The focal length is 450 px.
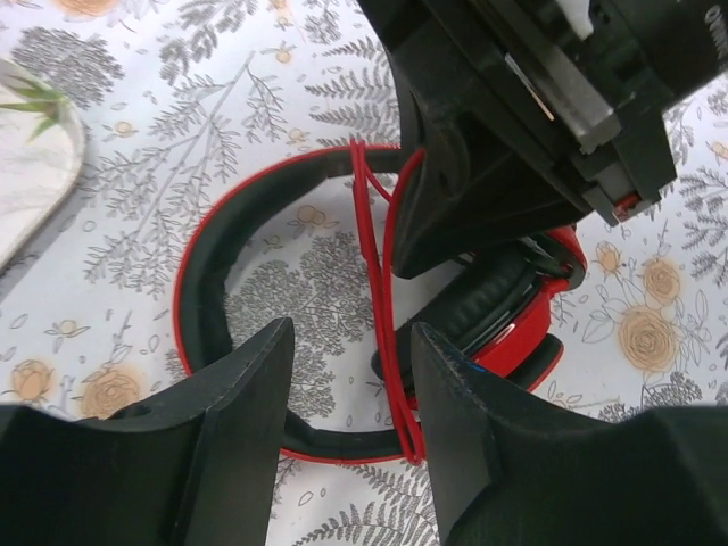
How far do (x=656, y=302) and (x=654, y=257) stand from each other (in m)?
0.030

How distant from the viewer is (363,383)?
0.243m

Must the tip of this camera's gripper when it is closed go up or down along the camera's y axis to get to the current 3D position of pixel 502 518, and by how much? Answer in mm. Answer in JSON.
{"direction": "down", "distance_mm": 17}

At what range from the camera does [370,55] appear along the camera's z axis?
295mm

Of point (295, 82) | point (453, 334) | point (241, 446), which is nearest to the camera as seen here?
point (241, 446)

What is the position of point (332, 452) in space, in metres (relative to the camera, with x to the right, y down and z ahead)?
(-0.011, 0.083, 0.210)

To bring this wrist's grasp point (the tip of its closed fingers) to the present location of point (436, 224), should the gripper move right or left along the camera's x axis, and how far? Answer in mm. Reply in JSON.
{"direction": "right", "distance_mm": 30}

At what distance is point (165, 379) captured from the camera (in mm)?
229

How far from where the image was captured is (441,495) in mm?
100

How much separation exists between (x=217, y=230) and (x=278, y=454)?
0.126 m

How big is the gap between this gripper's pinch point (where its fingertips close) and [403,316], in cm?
11.0

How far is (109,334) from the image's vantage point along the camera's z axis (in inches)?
9.05

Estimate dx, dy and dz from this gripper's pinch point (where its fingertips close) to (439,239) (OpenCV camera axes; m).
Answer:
(0.033, -0.032, 0.020)

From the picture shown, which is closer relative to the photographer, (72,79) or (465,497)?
(465,497)

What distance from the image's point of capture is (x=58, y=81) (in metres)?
0.259

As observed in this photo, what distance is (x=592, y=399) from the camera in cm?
26.0

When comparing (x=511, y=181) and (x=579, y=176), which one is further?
(x=511, y=181)

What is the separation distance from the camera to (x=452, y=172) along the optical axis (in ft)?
0.399

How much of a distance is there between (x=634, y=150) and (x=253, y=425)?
0.357ft

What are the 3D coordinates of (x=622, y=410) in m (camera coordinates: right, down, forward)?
(0.159, 0.079, 0.262)

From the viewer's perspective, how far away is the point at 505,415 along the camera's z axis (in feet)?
0.238

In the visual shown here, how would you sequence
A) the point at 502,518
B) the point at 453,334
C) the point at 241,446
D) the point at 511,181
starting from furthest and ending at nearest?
the point at 453,334, the point at 511,181, the point at 241,446, the point at 502,518

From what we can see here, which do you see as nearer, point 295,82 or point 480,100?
point 480,100

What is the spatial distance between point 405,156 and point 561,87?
8.1cm

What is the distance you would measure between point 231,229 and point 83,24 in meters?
0.175

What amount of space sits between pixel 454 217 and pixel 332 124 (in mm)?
152

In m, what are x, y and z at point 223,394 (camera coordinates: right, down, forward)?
(-0.025, 0.022, 0.085)
